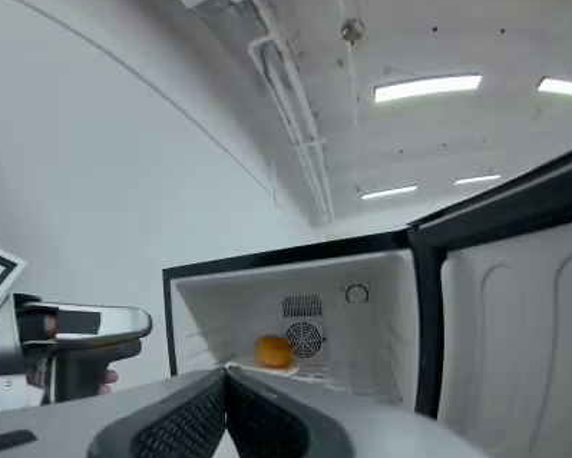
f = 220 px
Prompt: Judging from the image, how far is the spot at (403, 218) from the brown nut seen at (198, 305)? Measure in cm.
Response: not in view

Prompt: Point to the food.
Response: (271, 352)

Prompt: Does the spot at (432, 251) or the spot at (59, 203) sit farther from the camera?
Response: spot at (59, 203)

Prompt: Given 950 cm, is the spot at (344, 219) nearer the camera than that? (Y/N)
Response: Y

